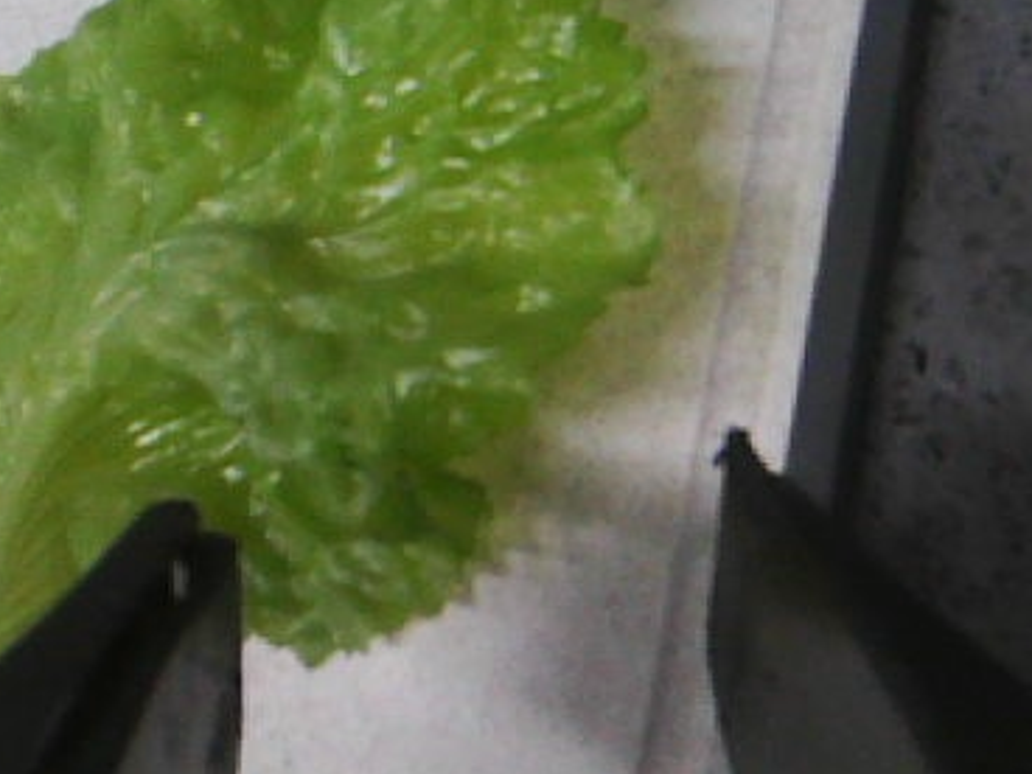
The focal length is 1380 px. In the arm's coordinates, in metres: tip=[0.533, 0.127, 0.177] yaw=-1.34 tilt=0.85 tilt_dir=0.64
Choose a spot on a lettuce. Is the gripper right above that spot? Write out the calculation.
Lettuce: at (265, 248)
Going straight down, the gripper lands at: (644, 643)
Offset right in the picture ~ -0.034 m
Offset up in the picture ~ 0.044 m
Picture right, in the arm's axes = (cos(yaw), sin(yaw)) = (cos(-1.34), sin(-1.34)) = (0.229, -0.973)
Picture up, in the arm's axes = (-sin(yaw), cos(yaw)) = (0.973, 0.229)
Move = offset right * picture right + offset up * picture up = -0.034 * (0.229, -0.973) + 0.044 * (0.973, 0.229) = (0.035, 0.043) m
Goal = tip + move = (0.533, 0.127) + (0.035, 0.043) = (0.568, 0.170) m
Length of the move = sqrt(0.035**2 + 0.043**2) = 0.055 m
Lined up (within 0.02 m)? 0.055 >= 0.02, so no
